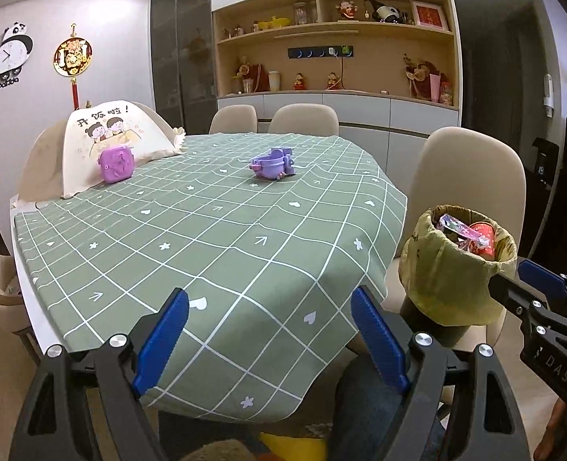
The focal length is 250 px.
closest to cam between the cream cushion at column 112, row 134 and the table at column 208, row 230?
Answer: table
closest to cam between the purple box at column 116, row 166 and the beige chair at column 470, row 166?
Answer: purple box
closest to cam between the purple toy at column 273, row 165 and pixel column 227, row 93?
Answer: purple toy at column 273, row 165
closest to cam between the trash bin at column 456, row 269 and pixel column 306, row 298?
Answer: pixel column 306, row 298
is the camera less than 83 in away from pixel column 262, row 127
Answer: Yes.
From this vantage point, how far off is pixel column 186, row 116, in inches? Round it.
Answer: 73
